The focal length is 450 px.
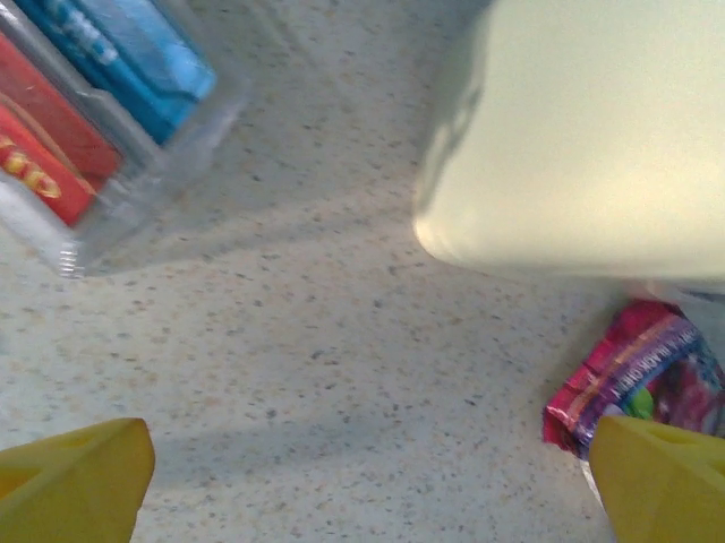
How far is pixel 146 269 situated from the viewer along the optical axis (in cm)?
17.3

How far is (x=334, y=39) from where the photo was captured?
19.6cm

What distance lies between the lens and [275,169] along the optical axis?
18.9 cm

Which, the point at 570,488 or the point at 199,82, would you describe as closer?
the point at 199,82

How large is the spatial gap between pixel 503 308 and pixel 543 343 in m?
0.033

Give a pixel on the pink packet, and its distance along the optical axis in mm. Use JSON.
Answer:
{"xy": [634, 379], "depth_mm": 224}

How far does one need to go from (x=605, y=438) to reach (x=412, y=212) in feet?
0.463

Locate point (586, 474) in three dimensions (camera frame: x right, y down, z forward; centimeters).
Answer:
(12.9, 11.5, 25.4)

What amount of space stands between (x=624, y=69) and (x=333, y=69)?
0.408 feet

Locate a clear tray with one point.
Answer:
(148,187)

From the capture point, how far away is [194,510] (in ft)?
0.596

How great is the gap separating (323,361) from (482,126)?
11.8 cm

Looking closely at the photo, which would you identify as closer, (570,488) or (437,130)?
(437,130)

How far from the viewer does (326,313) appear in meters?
0.199

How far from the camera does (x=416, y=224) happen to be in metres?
0.212

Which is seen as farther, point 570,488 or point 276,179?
point 570,488

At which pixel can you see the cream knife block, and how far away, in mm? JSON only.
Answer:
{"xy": [589, 136], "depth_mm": 119}

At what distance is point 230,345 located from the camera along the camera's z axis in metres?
0.185

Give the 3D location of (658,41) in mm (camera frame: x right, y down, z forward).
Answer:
(67, -54, 100)

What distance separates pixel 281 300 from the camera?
7.54 inches
